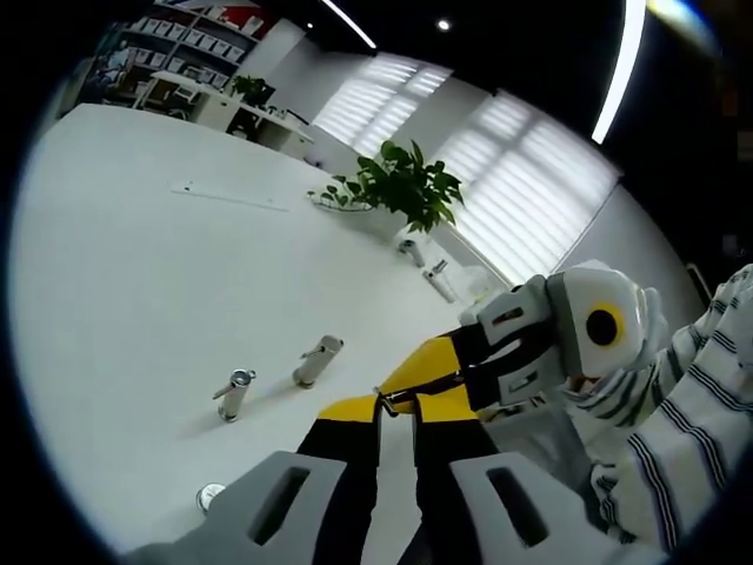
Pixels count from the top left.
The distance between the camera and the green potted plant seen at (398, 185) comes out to seven hundred seventy-five millimetres.
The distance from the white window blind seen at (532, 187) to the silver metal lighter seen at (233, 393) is two thousand six hundred seventy millimetres.
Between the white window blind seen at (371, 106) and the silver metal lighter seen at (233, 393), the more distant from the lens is the white window blind.
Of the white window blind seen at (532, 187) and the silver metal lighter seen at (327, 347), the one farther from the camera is the white window blind.
